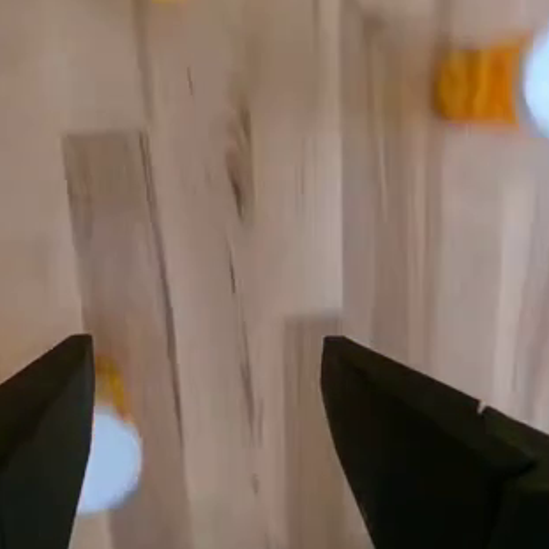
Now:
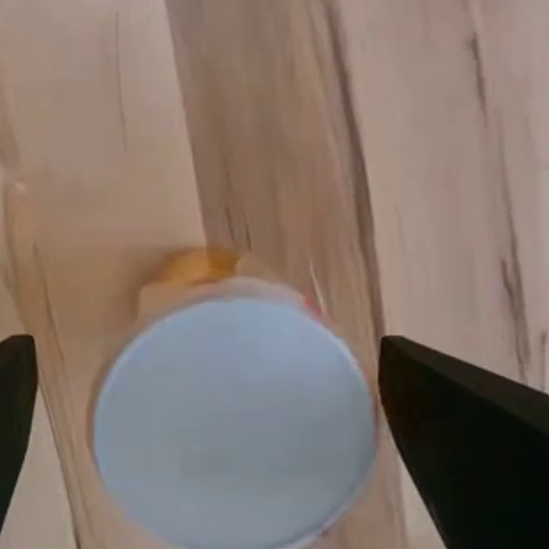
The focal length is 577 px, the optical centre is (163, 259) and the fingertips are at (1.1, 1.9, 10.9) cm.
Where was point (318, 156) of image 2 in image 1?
[149, 310]
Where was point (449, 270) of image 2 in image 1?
[214, 374]
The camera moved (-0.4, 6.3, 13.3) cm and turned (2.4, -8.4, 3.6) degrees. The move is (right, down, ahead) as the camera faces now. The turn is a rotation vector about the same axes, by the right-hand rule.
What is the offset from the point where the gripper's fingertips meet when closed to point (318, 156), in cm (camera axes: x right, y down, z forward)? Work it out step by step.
Match in image 1: (149, 310)
Lens distortion: small
Corrected for the turn = (149, 310) rotated by (-2.4, 8.4, -3.6) degrees = (238, 333)
Shift in y = 333 - 156 = 177 px
Pixels from centre = 333 - 259 = 74 px
Depth = (focal length * move down - pixels from centre * move ahead) / shift = (577 * 6.3 - 74 * 13.3) / 177 = (3635.1 - 984.2) / 177 = 2650.9 / 177 = 15.0 cm
Right of the camera = (x - centre x) * depth / focal length = (318 - 163) * 15.0 / 577 = 4.0 cm
Down from the camera = (y - centre y) * depth / focal length = (156 - 259) * 15.0 / 577 = -2.7 cm
Offset = (right, down, depth) - fingertips = (4.0, -2.7, 15.0) - (1.1, 1.9, 10.9) = (2.9, -4.6, 4.1) cm
If I closed now, would that point be between the fingertips? no
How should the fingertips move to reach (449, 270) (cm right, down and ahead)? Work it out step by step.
Match in image 1: (214, 374)
Lens distortion: small
Corrected for the turn = (214, 374) rotated by (-2.4, 8.4, -3.6) degrees = (310, 396)
Shift in x = 310 - 449 = -139 px
Pixels from centre = 310 - 163 = 147 px
Depth = (focal length * move right - pixels from centre * move ahead) / shift = (577 * (-0.4) - 147 * 13.3) / (-139) = (-230.8 - 1955.1) / (-139) = -2185.9 / (-139) = 15.7 cm
Right of the camera = (x - centre x) * depth / focal length = (449 - 163) * 15.7 / 577 = 7.8 cm
Down from the camera = (y - centre y) * depth / focal length = (270 - 259) * 15.7 / 577 = 0.3 cm
Offset = (right, down, depth) - fingertips = (7.8, 0.3, 15.7) - (1.1, 1.9, 10.9) = (6.7, -1.6, 4.8) cm
If I closed now, would that point be between the fingertips? no
